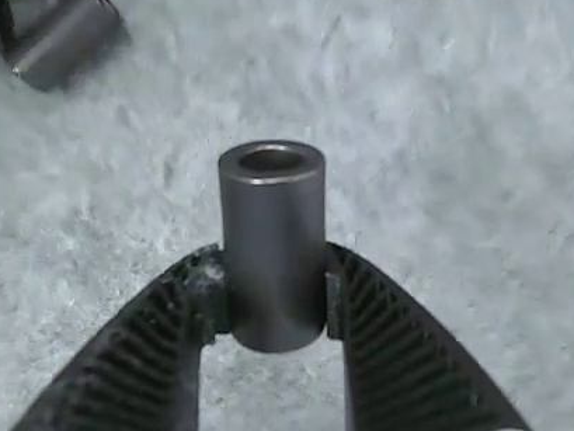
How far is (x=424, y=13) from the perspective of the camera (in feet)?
0.709

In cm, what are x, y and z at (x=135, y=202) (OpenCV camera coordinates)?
(-5.3, -0.5, 22.5)

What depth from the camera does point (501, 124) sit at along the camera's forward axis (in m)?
0.233

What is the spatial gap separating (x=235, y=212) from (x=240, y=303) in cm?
1.8

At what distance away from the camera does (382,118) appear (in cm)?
22.6

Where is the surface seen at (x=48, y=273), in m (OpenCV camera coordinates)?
(-0.084, 0.020, 0.230)

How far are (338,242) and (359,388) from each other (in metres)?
0.147

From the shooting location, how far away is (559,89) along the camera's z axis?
0.757 ft

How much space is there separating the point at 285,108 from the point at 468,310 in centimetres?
11.2

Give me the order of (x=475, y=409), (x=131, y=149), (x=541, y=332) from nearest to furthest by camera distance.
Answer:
(x=475, y=409) → (x=131, y=149) → (x=541, y=332)

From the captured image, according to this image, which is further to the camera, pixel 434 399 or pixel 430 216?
pixel 430 216

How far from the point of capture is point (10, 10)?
7.90 inches

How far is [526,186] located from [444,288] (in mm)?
51

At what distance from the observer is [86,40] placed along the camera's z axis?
193mm

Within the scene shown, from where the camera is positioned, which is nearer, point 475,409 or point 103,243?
point 475,409

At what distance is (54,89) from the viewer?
20.1 cm

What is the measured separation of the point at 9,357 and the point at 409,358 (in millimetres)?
186

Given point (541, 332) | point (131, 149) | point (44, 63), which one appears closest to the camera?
point (44, 63)

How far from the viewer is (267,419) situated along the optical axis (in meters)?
0.261

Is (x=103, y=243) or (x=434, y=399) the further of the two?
(x=103, y=243)

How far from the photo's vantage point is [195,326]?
0.111 m

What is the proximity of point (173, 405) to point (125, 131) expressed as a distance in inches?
5.59

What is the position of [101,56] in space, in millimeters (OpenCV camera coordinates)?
(-60, -52, 208)
